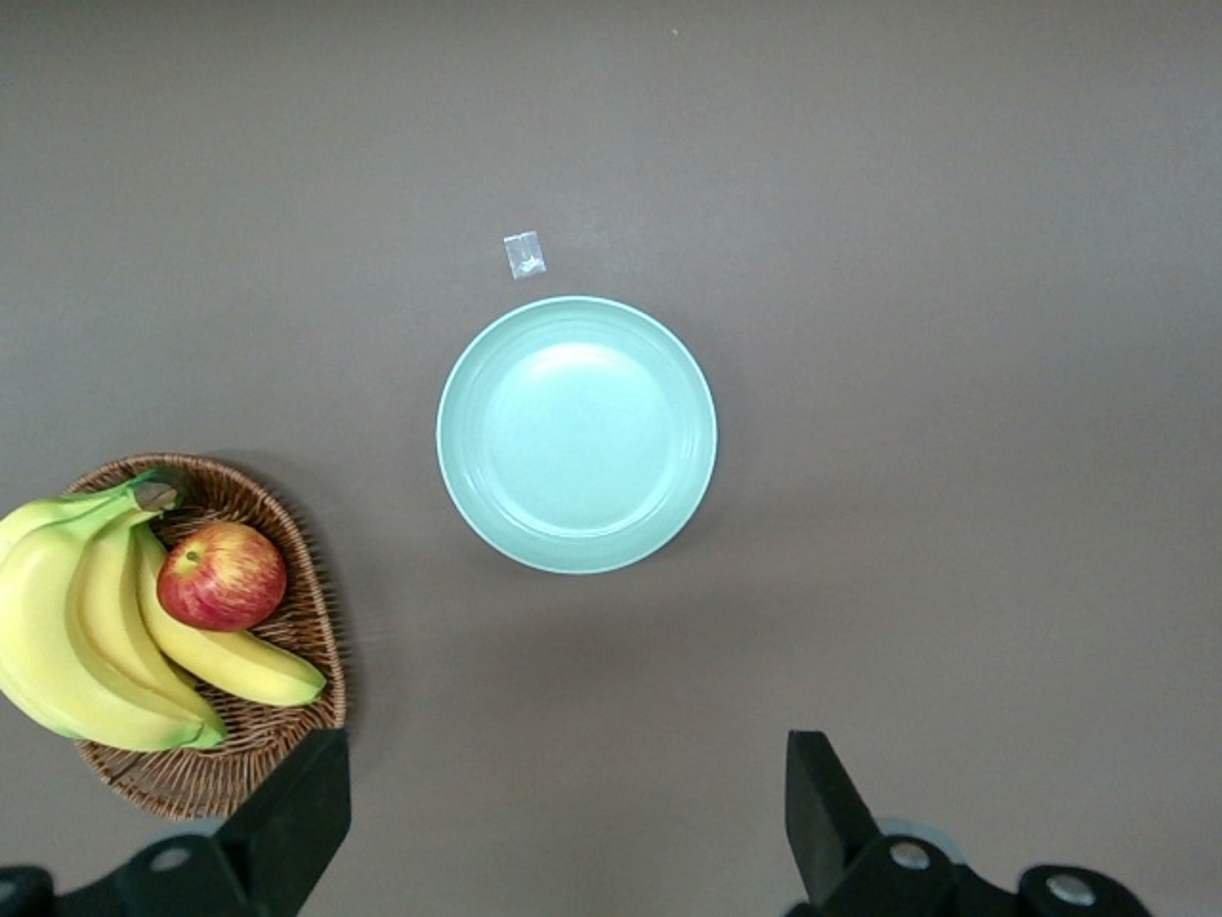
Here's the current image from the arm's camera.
If the image centre were the origin and the x-axis pointed right, would the brown wicker basket at (180, 784)'s x value be positive or negative?
negative
To centre the brown wicker basket at (180, 784) in the photo, should the brown wicker basket at (180, 784) be slid left or right, as seen from the camera?
right
